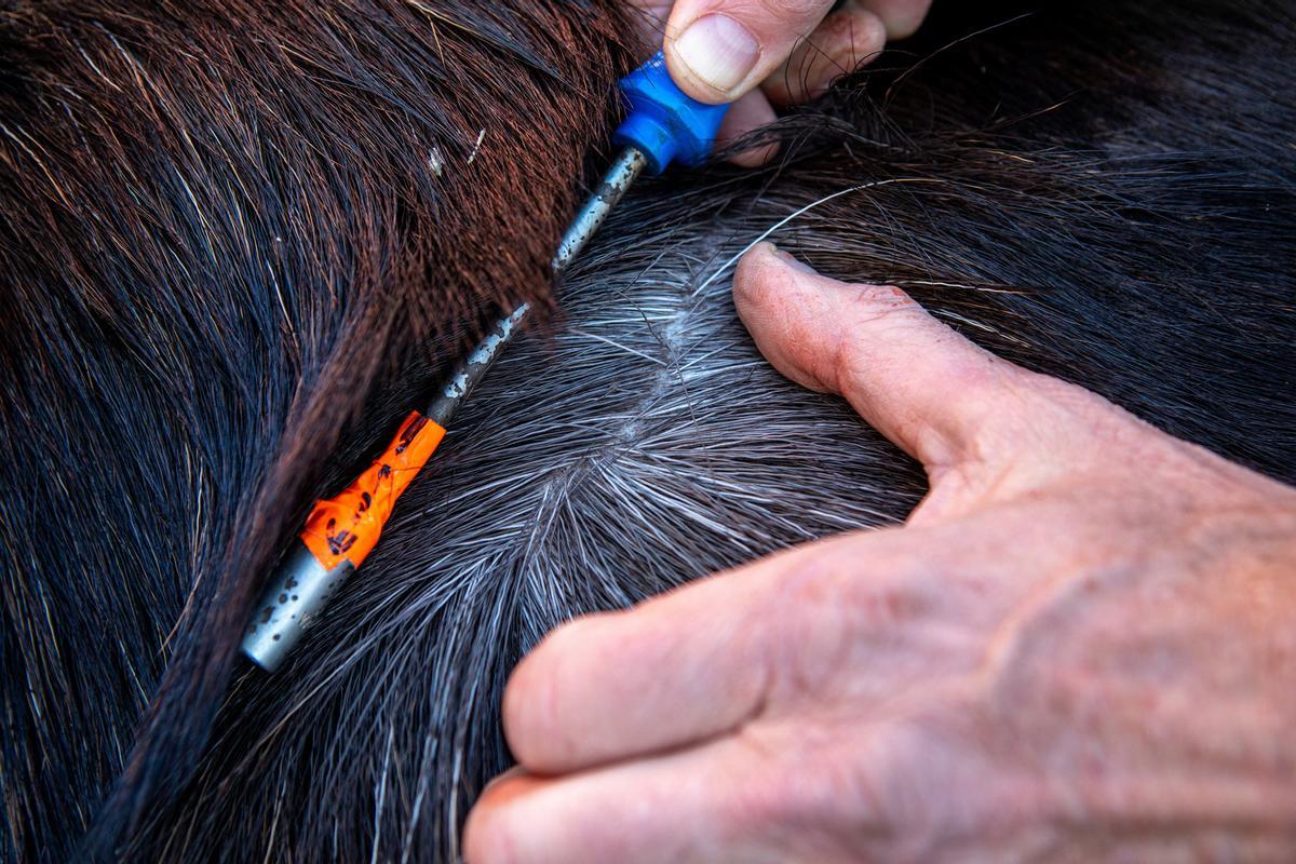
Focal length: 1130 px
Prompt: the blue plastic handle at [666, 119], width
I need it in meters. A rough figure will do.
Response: 0.02 meters

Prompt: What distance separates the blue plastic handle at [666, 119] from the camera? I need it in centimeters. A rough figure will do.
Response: 22 centimeters

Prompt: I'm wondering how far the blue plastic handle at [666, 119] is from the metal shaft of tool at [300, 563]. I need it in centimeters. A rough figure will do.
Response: 11 centimeters

